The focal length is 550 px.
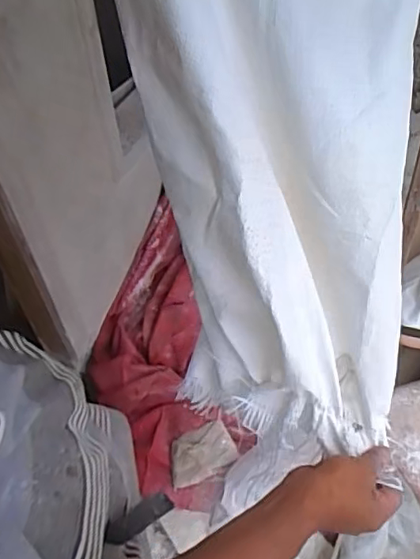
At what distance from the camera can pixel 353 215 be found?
50.7cm

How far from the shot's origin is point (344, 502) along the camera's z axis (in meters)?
0.529

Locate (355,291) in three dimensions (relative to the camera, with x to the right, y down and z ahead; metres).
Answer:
(0.142, 0.010, 0.529)

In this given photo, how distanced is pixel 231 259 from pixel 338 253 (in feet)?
0.341

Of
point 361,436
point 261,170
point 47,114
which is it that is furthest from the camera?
point 47,114

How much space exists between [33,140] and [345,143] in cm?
59.3

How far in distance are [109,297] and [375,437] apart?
865mm

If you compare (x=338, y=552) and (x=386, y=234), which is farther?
(x=338, y=552)

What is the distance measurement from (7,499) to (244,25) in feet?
1.376

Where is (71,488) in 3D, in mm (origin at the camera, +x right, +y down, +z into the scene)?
(-95, 144, 440)

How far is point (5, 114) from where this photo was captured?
2.735ft

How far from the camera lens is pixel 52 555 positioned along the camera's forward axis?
1.358ft

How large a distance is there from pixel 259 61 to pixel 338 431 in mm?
379

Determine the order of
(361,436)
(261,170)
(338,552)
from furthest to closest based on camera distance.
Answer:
(338,552) → (361,436) → (261,170)

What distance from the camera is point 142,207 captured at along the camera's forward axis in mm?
1365

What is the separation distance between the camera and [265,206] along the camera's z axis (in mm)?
503

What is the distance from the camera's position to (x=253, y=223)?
500 mm

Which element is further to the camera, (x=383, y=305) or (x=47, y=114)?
(x=47, y=114)

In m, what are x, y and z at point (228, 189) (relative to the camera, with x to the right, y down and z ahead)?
(0.018, -0.085, 0.503)

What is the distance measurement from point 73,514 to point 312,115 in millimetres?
372

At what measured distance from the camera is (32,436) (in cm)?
41.4

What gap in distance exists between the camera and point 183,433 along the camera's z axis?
4.304 ft
